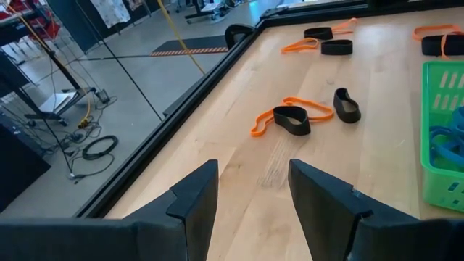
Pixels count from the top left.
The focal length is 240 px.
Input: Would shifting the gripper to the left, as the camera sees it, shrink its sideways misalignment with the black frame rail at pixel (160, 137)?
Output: yes
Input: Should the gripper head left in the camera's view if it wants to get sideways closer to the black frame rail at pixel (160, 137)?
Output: yes
